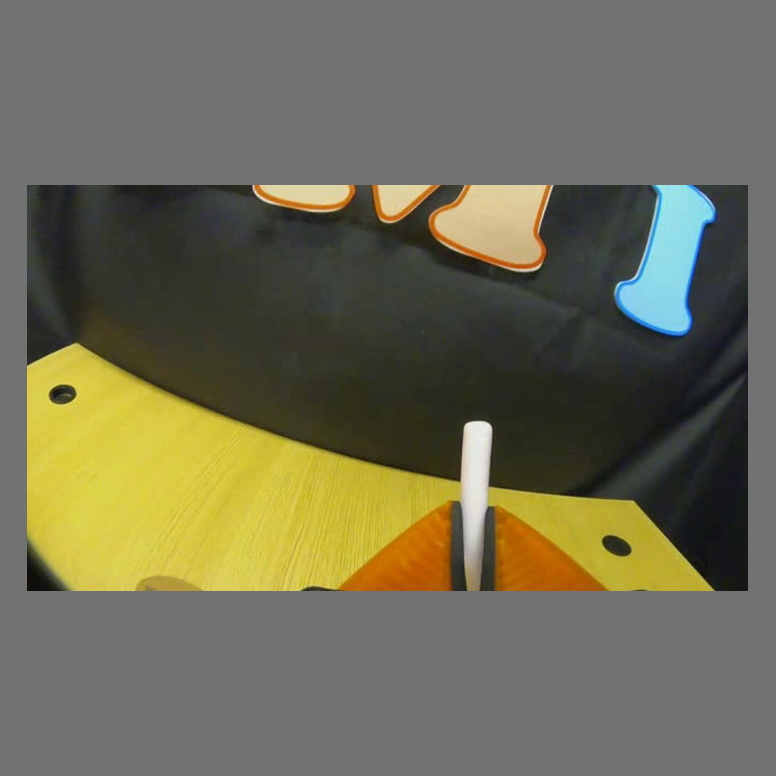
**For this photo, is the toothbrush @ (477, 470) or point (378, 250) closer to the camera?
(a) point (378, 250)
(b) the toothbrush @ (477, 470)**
(b)

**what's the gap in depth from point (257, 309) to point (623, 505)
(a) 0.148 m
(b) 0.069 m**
(a)

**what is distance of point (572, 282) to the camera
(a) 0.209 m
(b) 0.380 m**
(b)

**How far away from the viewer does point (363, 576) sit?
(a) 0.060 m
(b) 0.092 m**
(b)

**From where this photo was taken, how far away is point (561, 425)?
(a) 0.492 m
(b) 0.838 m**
(a)

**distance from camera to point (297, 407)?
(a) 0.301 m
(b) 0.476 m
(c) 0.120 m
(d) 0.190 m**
(b)

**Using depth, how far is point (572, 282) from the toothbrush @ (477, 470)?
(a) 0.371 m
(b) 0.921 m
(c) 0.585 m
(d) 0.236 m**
(a)

